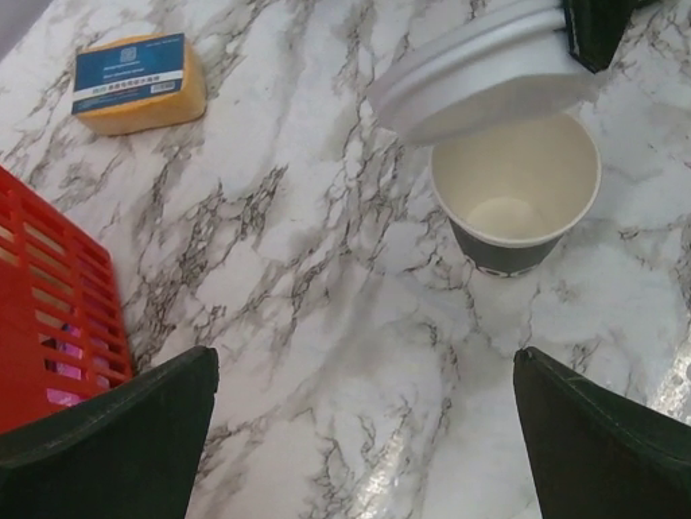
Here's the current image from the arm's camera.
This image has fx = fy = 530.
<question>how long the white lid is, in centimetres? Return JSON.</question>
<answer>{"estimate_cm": 6.4}</answer>
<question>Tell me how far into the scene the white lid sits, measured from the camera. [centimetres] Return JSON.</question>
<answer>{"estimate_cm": 15.5}</answer>
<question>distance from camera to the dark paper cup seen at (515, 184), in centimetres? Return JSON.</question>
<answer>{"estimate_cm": 37.4}</answer>
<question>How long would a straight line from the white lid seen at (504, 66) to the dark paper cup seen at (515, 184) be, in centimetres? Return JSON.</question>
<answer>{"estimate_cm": 22.6}</answer>
